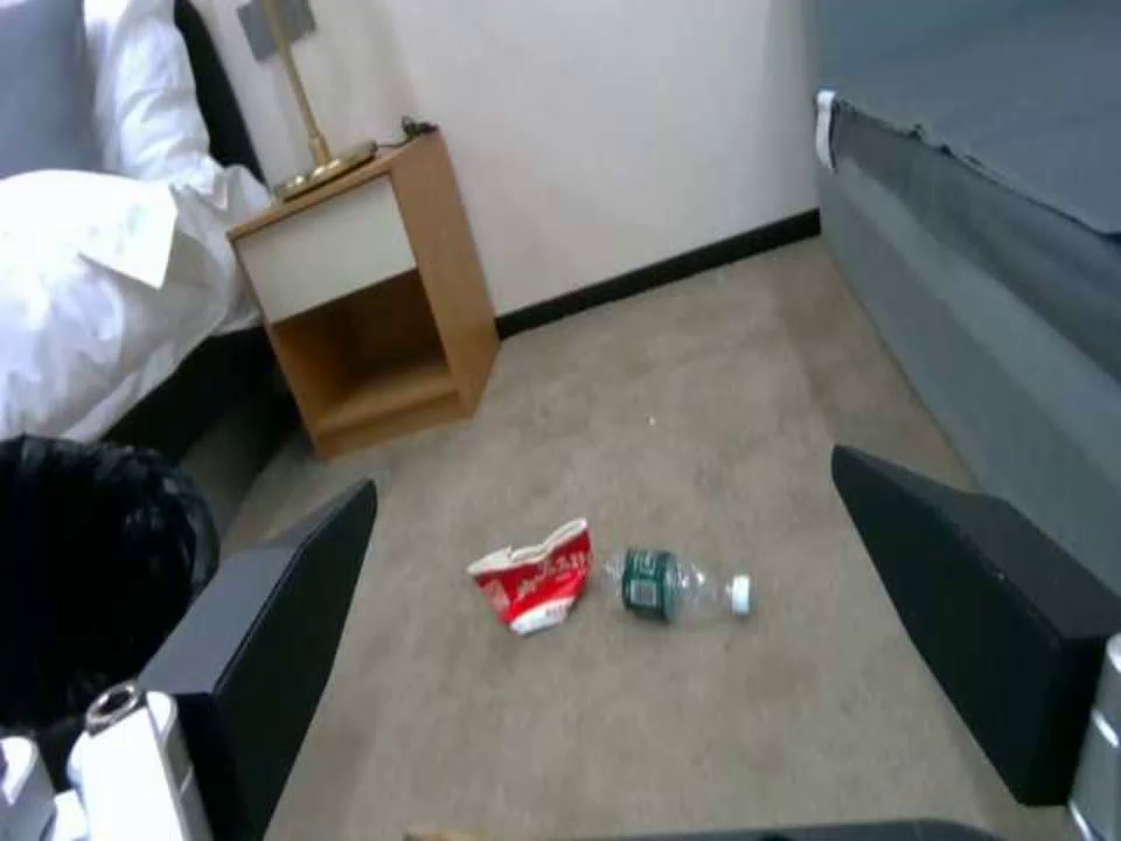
### How much is the width of the green label? (in cm) Roughly is fine. Tell me briefly.
I'd put it at 6 centimeters.

### please estimate depth for the green label
(in cm) Roughly is fine. Tell me briefly.
The depth is 69 centimeters.

